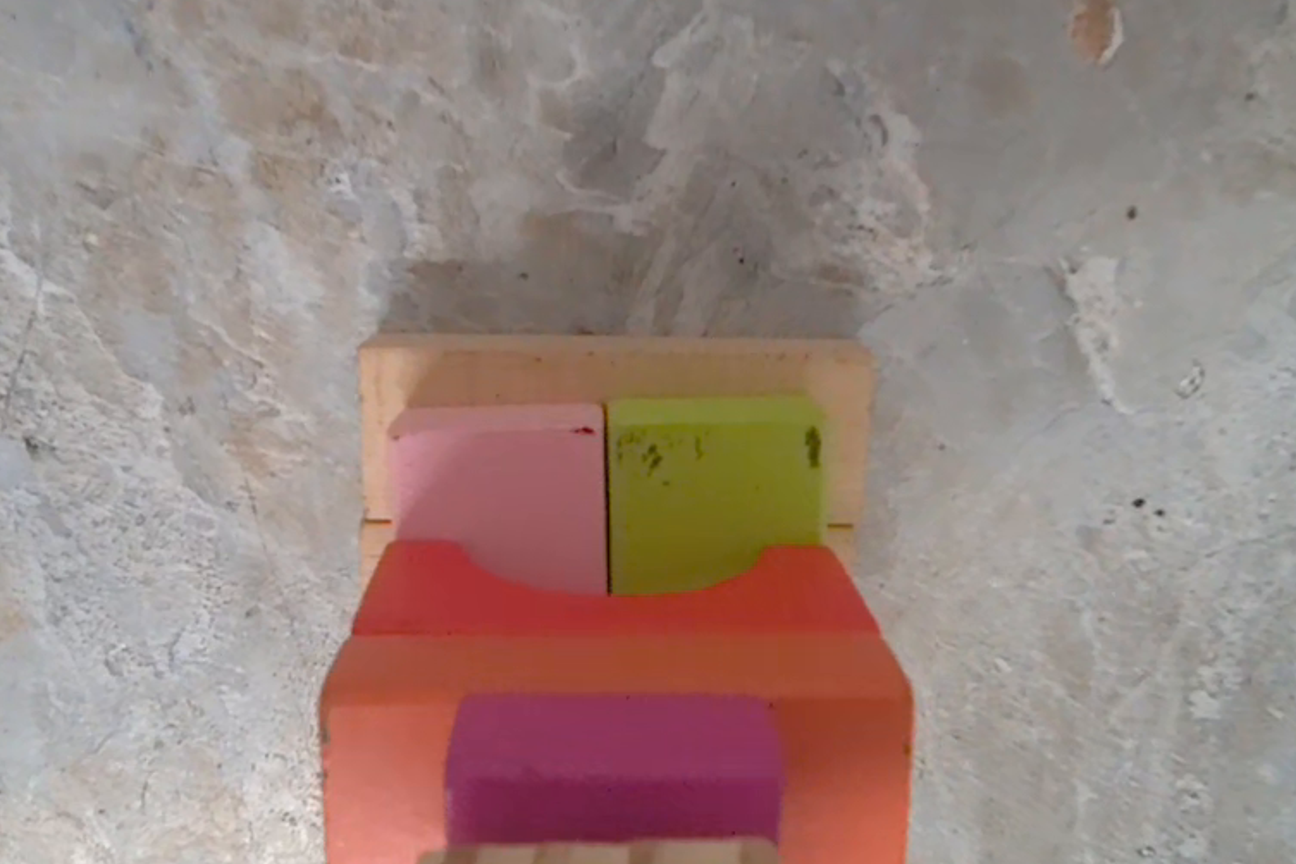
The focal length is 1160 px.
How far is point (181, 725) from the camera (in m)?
0.196
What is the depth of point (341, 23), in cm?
17.1
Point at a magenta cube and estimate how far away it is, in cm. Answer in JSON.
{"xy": [611, 770], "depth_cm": 10.5}
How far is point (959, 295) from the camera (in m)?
0.181
